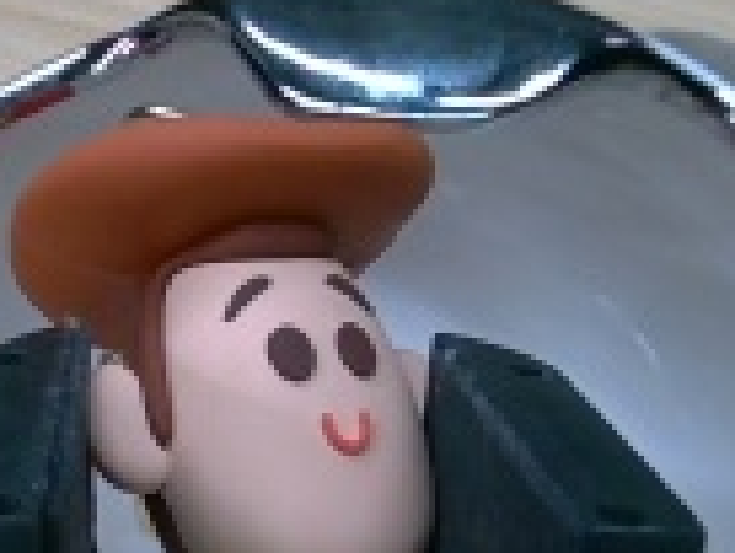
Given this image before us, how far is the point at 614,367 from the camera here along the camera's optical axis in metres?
0.182

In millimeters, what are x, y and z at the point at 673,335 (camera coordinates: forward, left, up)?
(172, -42, -9)

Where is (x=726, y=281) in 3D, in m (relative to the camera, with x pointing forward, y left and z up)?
(0.158, -0.044, -0.001)

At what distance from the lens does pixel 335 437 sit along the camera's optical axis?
9.3cm

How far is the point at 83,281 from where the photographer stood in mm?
106

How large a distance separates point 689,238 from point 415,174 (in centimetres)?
6.9

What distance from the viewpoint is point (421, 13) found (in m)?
0.139

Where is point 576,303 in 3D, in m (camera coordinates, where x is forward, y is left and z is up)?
(0.181, -0.030, -0.004)

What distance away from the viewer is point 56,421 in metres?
0.085

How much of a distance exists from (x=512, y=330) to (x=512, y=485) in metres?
0.108

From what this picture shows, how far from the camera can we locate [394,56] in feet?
0.448

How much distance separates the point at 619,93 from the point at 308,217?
57 mm

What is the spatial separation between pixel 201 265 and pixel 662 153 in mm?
74

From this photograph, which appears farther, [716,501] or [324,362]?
[716,501]

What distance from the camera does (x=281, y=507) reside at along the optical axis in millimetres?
91

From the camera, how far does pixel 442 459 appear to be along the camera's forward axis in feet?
0.320

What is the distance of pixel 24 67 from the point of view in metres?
0.322

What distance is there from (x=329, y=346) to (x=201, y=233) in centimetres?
1.5
